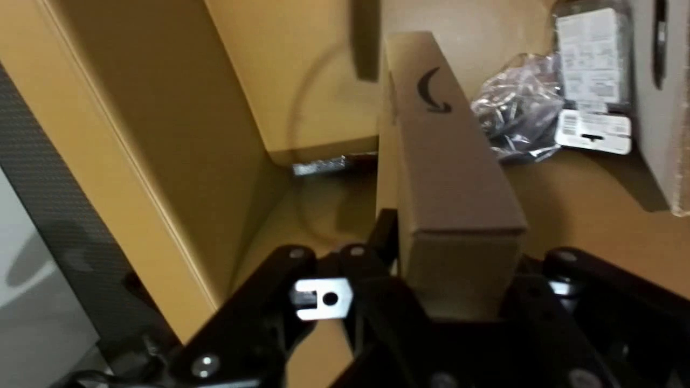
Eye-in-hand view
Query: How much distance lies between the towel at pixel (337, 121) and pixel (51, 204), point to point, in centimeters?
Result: No towel visible.
Query: Any slim brown carton in view? True or false?
Result: True.
